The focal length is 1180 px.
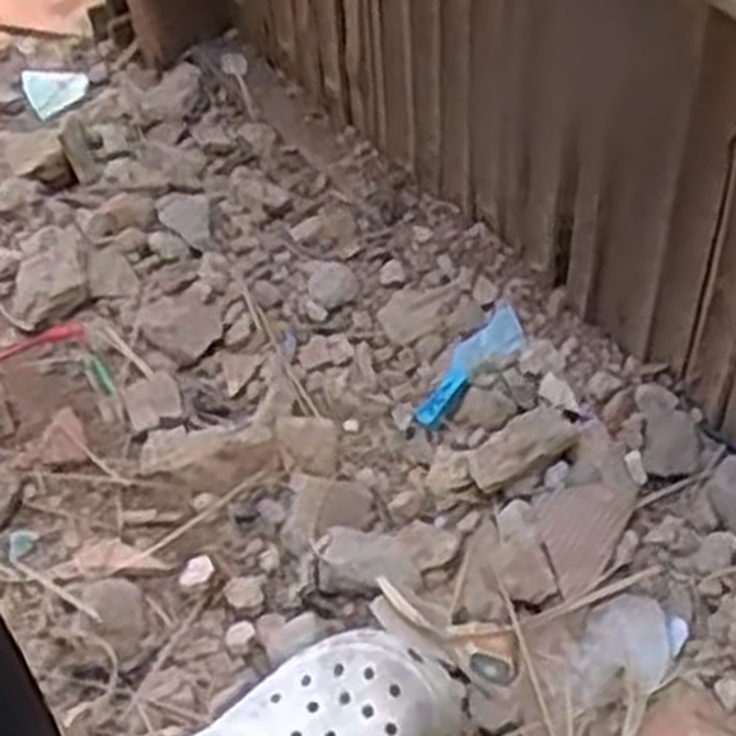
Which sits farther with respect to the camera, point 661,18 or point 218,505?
point 218,505

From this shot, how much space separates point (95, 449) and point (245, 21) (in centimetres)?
49.2

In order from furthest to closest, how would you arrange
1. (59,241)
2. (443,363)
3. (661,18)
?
(59,241), (443,363), (661,18)

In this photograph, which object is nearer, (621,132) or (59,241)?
(621,132)

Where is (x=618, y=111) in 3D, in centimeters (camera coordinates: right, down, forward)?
(18.0, -18.5, 83.8)

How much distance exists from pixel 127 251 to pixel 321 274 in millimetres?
172

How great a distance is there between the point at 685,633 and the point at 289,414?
34.2 centimetres

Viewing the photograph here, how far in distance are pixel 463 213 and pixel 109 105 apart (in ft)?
1.290

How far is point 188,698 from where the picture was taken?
808 mm

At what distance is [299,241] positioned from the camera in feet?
3.416

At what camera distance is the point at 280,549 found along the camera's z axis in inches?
34.83

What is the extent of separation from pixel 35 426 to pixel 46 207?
0.224m

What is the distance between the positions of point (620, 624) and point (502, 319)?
273 millimetres

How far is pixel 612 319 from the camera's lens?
0.918 meters

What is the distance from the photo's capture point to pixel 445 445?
90.9 centimetres

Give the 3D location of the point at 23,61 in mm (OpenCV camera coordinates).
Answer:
(-352, -315, 1249)

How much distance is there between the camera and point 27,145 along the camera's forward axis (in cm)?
109.9

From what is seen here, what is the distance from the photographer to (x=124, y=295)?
3.360ft

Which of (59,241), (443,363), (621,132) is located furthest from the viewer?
(59,241)

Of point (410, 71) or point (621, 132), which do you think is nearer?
point (621, 132)

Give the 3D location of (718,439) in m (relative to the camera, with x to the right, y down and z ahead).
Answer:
(0.264, 0.054, 0.872)

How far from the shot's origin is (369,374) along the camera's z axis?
0.959 m

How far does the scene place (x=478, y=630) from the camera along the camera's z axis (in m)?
0.806
